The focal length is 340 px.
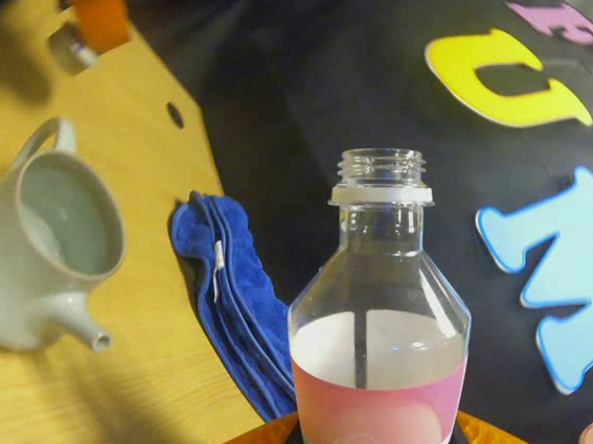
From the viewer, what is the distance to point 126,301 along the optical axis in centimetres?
22.5

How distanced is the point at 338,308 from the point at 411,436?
0.052 metres

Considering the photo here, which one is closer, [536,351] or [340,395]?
[340,395]

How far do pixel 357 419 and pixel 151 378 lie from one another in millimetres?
171

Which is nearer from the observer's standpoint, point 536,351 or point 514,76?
point 536,351

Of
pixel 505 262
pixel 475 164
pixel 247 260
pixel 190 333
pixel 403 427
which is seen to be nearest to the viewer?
pixel 403 427

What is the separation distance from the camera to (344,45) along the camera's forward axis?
59.3cm

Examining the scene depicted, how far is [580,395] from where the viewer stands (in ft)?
1.037

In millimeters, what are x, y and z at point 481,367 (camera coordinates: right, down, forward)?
(260, 234, 383)

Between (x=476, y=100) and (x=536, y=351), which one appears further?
(x=476, y=100)

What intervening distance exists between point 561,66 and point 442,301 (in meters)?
0.882

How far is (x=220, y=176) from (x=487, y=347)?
53.0 centimetres

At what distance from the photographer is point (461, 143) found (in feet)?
1.660

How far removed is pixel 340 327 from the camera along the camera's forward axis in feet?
0.287

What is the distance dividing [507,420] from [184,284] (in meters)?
0.496

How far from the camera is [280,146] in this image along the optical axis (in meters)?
0.558

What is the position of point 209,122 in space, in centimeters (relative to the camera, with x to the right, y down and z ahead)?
(-17.0, -21.3, 59.6)

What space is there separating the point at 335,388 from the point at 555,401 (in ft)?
1.701

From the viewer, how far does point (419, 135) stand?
1.715 feet

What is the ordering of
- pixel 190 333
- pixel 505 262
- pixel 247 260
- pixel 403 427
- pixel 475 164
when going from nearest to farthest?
1. pixel 403 427
2. pixel 190 333
3. pixel 247 260
4. pixel 505 262
5. pixel 475 164

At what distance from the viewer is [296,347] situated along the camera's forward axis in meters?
0.096

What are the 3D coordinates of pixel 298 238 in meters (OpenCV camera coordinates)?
(0.003, 0.029, 0.516)

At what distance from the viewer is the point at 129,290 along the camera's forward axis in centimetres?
23.7
